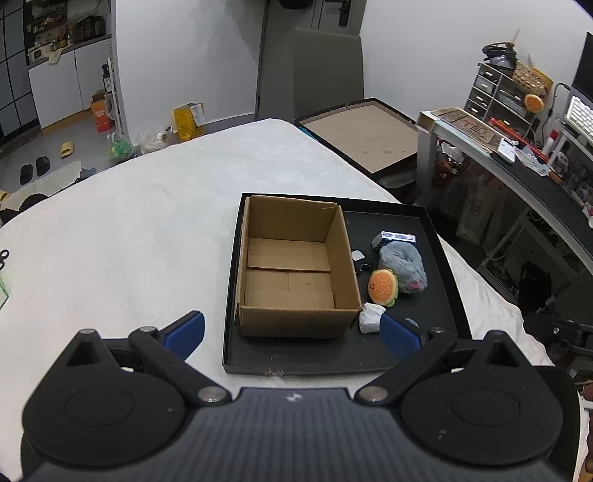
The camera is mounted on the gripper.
The estimated depth of the spot at (x=205, y=339) from the camera is thirty-seven centimetres.
The spot at (x=271, y=373) has a depth from the camera of thirty-five centimetres.
The spot at (x=282, y=81) sits one hundred forty-four centimetres from the camera.
